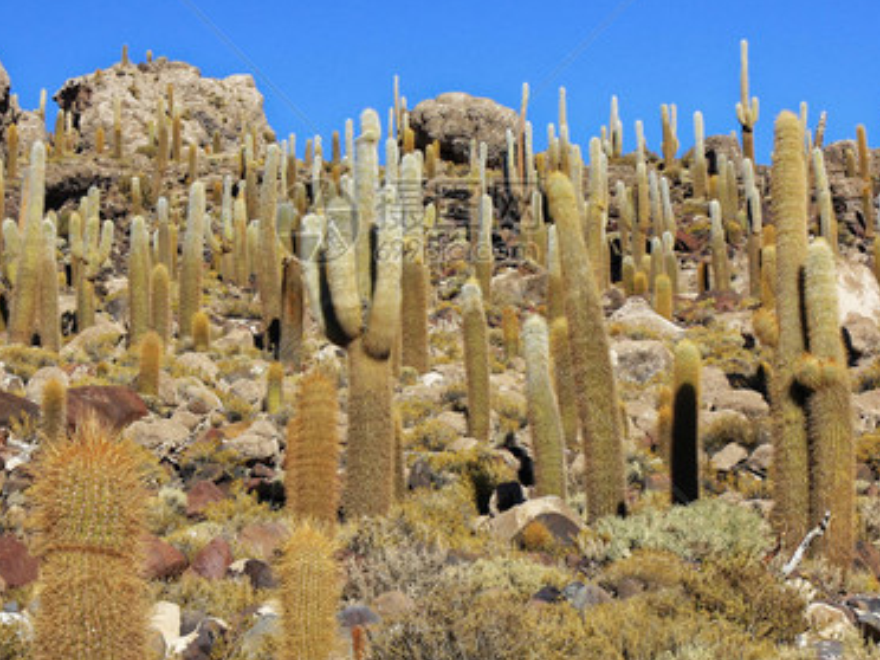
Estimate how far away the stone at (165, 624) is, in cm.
702.3
